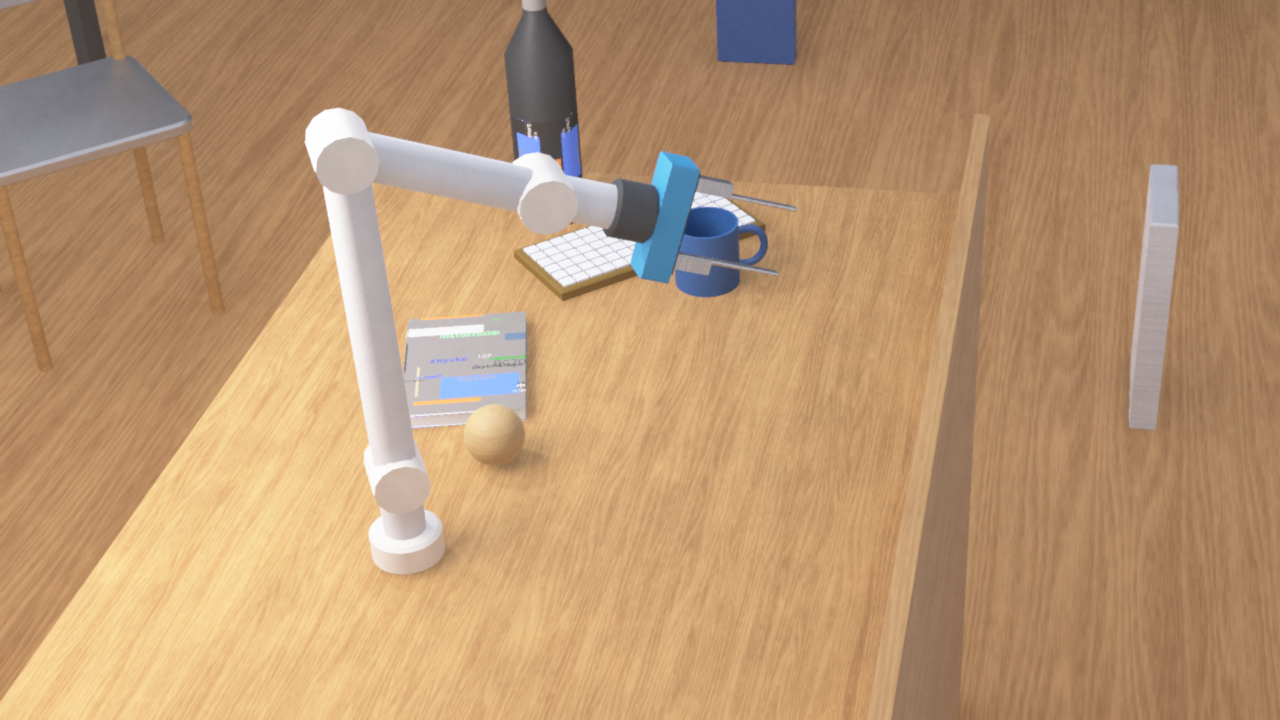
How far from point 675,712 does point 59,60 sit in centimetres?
410.9

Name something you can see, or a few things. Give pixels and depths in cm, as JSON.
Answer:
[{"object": "mug", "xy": [715, 242], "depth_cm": 236.9}, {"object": "bottle", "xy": [543, 90], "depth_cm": 246.8}]

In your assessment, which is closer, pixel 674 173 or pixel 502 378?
pixel 674 173

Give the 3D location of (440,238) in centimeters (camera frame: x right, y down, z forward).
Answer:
(-26.3, -16.0, 256.9)

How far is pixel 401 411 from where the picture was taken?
1.90m

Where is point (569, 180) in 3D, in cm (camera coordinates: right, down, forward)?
(-6.7, -17.1, 186.3)

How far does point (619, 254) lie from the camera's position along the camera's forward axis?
97.61 inches

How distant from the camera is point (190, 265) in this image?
4.39 meters

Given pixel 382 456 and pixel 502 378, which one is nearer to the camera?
pixel 382 456

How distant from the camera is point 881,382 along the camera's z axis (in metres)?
2.23

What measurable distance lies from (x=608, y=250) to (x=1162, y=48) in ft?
9.94

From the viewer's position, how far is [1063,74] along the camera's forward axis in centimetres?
498.7

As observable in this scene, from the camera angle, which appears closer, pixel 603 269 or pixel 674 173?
pixel 674 173

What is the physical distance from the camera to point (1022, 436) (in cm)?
368.3

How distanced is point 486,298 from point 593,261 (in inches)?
5.67

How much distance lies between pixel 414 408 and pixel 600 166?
2.54 meters

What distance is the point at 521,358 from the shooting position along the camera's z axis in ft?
7.50

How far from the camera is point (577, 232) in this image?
99.57 inches
